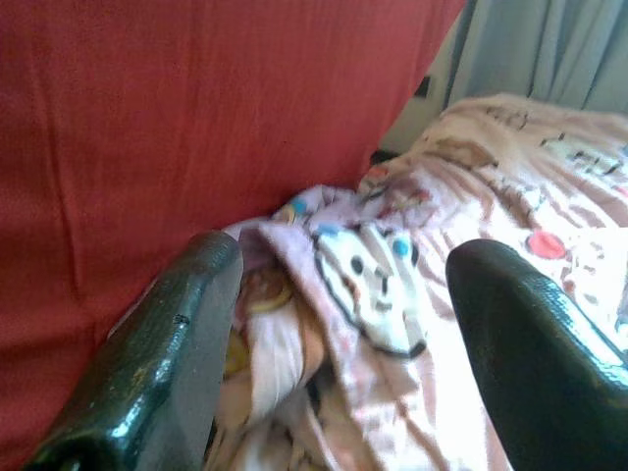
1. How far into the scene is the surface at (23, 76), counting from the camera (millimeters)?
196 millimetres.
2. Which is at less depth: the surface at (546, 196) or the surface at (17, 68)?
The surface at (17, 68).
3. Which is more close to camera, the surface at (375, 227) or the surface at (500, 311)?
The surface at (500, 311).
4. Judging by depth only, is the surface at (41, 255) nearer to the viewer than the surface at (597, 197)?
Yes.
